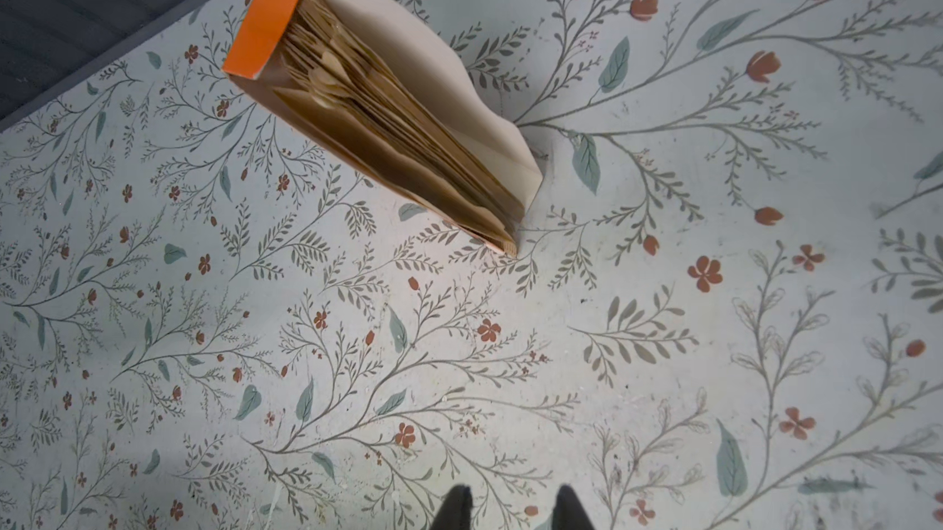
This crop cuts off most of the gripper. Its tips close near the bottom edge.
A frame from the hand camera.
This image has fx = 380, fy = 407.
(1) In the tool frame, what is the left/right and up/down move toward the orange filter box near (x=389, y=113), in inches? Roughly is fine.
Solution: left 2 in and up 3 in
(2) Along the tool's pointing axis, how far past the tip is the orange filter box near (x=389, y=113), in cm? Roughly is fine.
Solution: 13 cm
